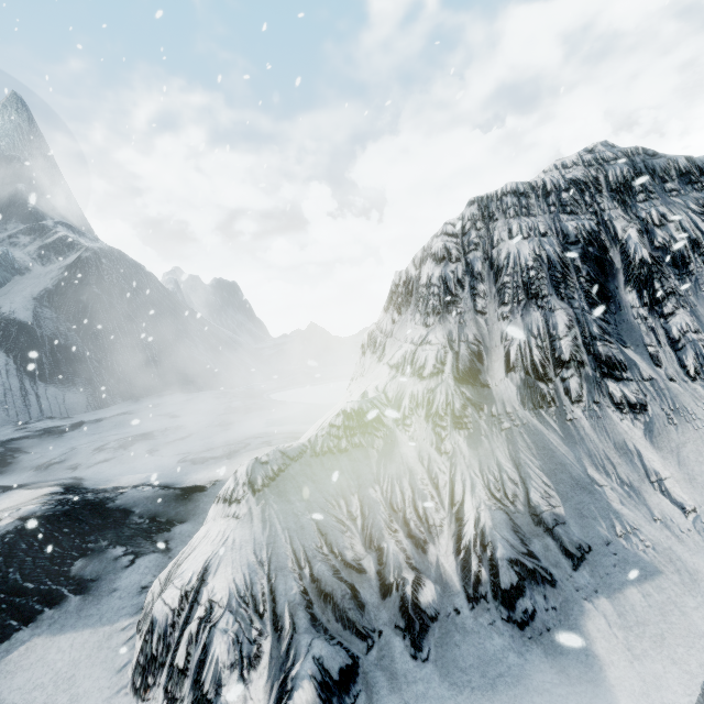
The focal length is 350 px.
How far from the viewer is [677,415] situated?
12.5 ft

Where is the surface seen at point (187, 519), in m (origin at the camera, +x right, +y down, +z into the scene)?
(-2.22, 2.27, 4.76)

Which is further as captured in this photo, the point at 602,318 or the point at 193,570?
the point at 602,318

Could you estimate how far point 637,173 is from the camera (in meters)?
5.73

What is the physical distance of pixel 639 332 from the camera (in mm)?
4520

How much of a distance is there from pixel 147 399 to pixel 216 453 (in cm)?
1332

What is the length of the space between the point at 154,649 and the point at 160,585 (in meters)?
0.72

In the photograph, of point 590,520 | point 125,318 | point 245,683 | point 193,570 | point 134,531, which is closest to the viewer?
point 245,683

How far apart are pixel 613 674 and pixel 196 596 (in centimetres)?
293

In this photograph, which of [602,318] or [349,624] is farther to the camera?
[602,318]

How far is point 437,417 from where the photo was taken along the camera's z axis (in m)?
4.18

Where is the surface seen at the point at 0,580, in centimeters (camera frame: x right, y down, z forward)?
(-349, 227, 349)

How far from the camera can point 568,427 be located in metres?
4.00

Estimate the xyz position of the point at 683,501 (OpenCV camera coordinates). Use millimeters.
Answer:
(3007, 1351, 3191)

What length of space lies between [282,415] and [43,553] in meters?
8.42

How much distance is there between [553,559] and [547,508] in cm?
46

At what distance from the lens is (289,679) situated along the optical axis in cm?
216

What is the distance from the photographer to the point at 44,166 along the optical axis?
39125mm

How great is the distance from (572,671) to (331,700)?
159 centimetres

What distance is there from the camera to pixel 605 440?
150 inches

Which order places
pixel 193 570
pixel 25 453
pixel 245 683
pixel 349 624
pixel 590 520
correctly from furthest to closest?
pixel 25 453 > pixel 590 520 > pixel 193 570 > pixel 349 624 > pixel 245 683

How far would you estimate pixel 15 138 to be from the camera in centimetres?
3744

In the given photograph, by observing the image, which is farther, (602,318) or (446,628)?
(602,318)
